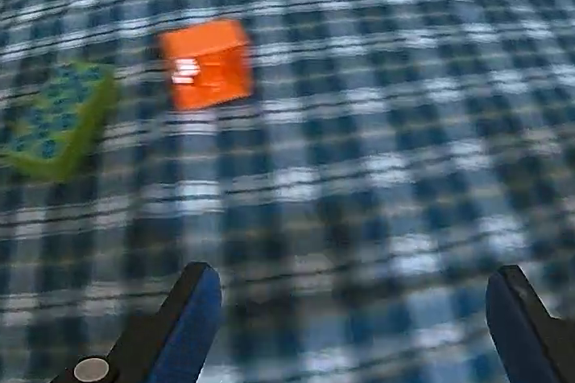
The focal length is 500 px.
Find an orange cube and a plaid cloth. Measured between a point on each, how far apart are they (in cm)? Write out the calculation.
Orange cube: pixel (208, 58), depth ≈ 19.8 cm
Plaid cloth: pixel (467, 101), depth ≈ 23.0 cm
Gap in the image plane ≈ 11.5 cm
Depth gap = 23.0 - 19.8 = 3.2 cm
Total distance = √(gap in the image plane² + depth gap²) = √(11.5² + 3.2²) = 11.9 cm
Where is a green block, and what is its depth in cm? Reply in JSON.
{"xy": [55, 134], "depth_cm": 18.3}
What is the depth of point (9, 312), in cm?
14.6
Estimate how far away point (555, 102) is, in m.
0.234
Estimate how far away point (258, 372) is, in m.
0.145
